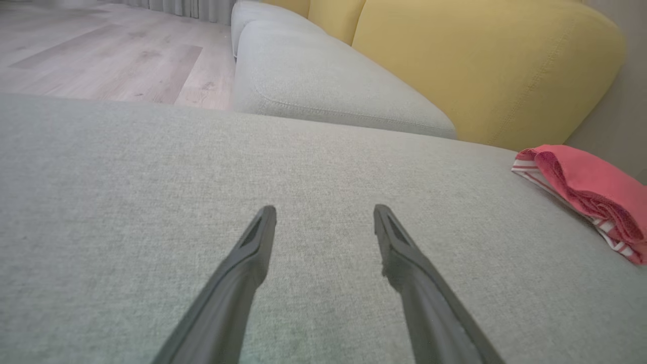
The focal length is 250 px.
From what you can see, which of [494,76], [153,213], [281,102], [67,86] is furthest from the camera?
[67,86]

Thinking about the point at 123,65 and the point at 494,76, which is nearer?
the point at 494,76

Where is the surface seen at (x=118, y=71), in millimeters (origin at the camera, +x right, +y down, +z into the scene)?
(-1022, -607, 1180)

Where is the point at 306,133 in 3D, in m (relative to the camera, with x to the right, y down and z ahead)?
(-0.020, -0.069, 0.289)

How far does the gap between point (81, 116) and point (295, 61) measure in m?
0.507

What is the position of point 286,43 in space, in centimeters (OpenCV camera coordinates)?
(-11.7, -48.0, 78.2)

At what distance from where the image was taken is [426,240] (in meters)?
0.184

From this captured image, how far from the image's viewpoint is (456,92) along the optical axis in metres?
0.722

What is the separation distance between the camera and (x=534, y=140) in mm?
648

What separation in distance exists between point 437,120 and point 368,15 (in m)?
0.972

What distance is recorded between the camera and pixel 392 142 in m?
0.332

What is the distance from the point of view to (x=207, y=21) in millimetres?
2763

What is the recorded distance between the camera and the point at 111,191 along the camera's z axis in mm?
152

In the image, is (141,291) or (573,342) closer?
(141,291)

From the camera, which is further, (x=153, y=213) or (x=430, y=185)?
(x=430, y=185)

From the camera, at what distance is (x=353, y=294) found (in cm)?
13.7

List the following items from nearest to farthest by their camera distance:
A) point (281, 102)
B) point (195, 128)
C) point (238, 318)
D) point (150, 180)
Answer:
1. point (238, 318)
2. point (150, 180)
3. point (195, 128)
4. point (281, 102)

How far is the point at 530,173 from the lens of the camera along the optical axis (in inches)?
13.71

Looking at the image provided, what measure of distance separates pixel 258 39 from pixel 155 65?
908mm

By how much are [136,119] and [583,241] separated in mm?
473

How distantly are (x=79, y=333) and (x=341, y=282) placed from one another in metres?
0.120

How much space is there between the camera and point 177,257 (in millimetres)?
129

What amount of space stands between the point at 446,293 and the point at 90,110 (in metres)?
0.329
